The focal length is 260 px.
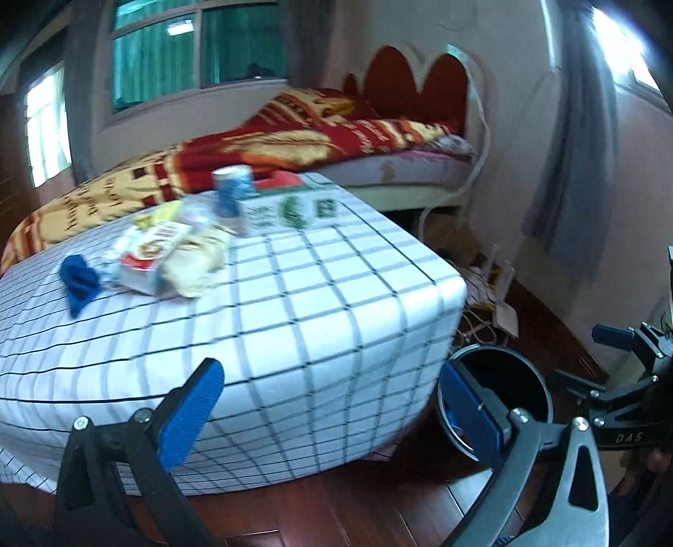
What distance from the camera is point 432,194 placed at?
0.901m

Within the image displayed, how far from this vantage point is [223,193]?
1.099 ft

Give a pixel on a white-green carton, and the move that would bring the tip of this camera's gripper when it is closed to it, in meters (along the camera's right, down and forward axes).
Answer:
[295, 208], offset (-0.044, -0.135, 0.190)

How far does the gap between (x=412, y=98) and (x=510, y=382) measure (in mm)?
1335

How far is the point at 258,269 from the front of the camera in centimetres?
27.0

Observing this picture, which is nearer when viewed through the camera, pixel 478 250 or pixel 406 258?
pixel 406 258

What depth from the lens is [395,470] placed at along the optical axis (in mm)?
439

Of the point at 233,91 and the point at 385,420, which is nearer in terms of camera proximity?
the point at 385,420

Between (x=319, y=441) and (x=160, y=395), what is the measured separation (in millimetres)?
226

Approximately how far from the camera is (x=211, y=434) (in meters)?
0.197

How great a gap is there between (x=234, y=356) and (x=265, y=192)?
0.225 m

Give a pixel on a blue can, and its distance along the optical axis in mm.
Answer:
(231,194), 335 mm

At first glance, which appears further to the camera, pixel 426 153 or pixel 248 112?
pixel 248 112

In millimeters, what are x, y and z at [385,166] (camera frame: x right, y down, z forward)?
(180, -389, 753)

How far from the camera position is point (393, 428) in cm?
35.0

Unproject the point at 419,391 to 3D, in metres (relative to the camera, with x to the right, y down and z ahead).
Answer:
(0.121, 0.140, 0.311)

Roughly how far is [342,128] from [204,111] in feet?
5.082

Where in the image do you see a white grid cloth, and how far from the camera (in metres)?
(295,303), 0.224 metres

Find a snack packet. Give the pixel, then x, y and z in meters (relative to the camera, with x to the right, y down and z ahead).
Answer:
[172, 260], at (-0.158, -0.026, 0.224)

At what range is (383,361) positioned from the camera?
0.238 m

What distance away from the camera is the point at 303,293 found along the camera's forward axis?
23.4 centimetres
